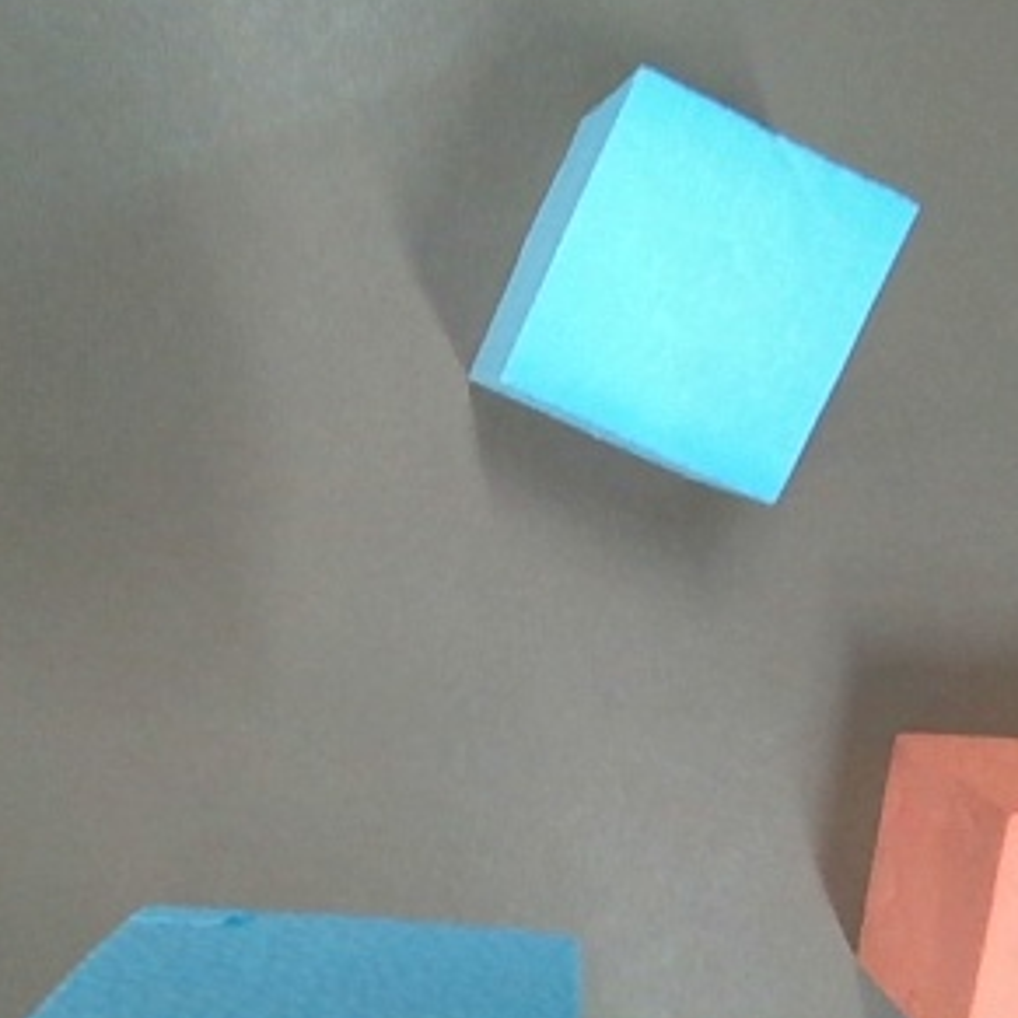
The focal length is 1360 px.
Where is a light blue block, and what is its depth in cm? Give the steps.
Position in the image: (704, 267)
Edge pixels: (616, 442), (767, 131)
Size in the image = √((767 - 616)² + (442 - 131)²) = 346 px
True size ≈ 6.2 cm
Depth = focal length × true size / size in the image = 1360 × 6.2 / 346 = 24.4 cm
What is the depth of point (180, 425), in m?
0.311
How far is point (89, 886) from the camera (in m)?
0.337
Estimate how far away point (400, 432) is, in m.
0.314
